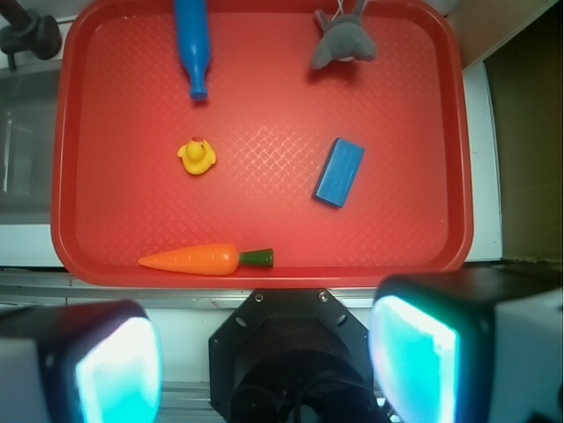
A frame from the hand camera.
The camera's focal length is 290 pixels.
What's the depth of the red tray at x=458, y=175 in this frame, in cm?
28.2 cm
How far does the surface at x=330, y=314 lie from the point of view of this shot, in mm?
268 mm
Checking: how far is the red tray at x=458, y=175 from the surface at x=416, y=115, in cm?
7.5 cm
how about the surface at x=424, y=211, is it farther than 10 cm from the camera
yes
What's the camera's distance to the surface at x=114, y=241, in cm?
28.1 cm
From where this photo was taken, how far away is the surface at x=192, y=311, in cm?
28.2 cm
